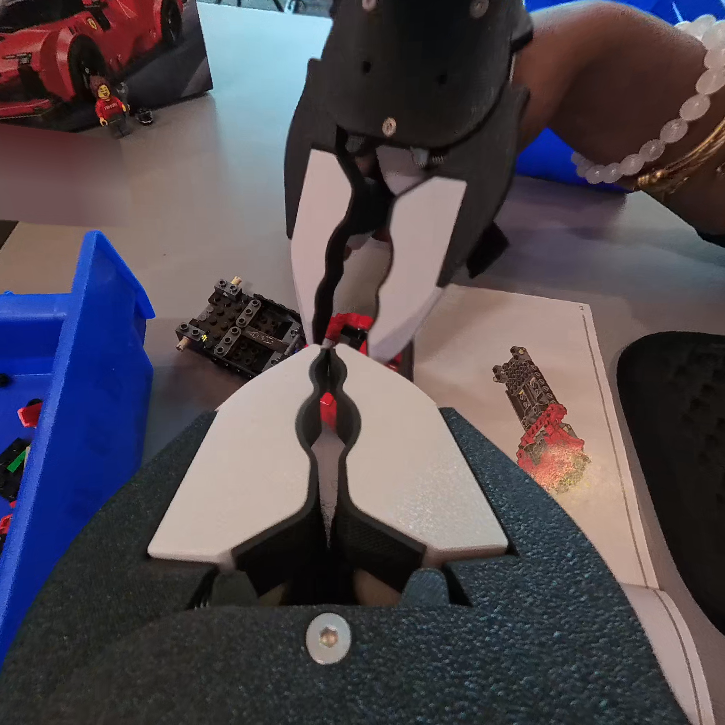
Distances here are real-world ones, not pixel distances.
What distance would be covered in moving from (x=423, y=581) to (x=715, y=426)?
25.7cm

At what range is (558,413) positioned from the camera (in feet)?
0.798

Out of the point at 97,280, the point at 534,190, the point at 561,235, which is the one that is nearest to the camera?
the point at 97,280

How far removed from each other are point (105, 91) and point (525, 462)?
40.9cm

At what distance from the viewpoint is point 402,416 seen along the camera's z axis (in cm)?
9.4

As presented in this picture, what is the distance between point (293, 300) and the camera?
26.0 centimetres

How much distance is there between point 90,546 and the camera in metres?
0.060

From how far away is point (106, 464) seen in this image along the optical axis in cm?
13.8

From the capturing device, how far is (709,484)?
0.215 metres

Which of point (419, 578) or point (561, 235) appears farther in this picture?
point (561, 235)

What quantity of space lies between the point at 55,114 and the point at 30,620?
399 millimetres

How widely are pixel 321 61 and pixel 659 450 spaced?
0.262 meters

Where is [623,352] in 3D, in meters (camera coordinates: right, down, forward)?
(0.173, -0.006, 0.274)

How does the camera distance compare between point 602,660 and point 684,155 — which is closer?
point 602,660

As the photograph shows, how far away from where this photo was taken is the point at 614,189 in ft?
1.204

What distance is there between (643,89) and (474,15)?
0.114 metres

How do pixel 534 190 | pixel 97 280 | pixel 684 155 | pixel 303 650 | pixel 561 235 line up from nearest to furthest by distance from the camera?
1. pixel 303 650
2. pixel 97 280
3. pixel 684 155
4. pixel 561 235
5. pixel 534 190

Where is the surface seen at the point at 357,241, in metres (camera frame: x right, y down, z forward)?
(-0.005, -0.070, 0.225)

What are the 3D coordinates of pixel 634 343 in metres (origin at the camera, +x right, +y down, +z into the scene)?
(0.181, -0.012, 0.274)

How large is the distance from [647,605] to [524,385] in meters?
0.122

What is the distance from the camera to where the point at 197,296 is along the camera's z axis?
0.251 m

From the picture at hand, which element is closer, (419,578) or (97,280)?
(419,578)

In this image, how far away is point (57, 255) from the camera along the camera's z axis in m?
0.250
